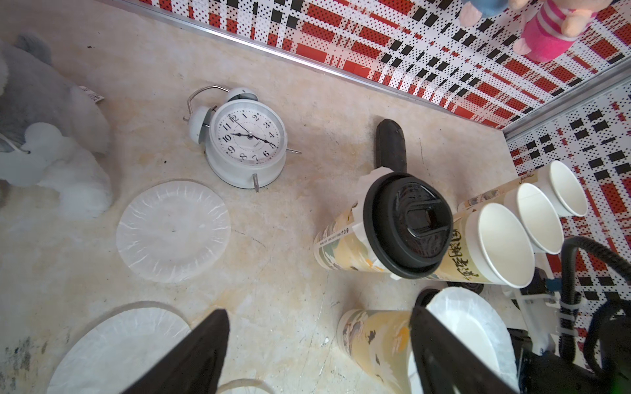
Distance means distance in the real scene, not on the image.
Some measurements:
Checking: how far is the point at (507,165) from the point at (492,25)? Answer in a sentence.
They're about 35 cm apart.

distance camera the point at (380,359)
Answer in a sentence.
The camera is 21 cm from the point at (380,359).

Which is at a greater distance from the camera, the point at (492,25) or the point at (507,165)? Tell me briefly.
Probably the point at (507,165).

